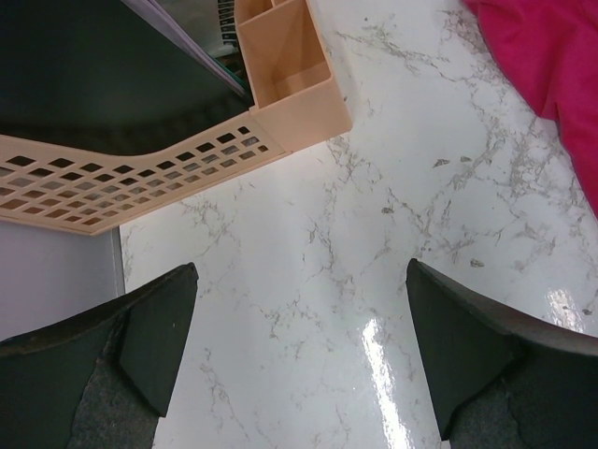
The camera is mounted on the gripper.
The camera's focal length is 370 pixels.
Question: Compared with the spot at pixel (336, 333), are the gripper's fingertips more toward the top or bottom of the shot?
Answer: Top

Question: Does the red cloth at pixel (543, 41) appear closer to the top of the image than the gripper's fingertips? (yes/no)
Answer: Yes

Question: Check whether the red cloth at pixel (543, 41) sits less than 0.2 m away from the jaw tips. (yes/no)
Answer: No

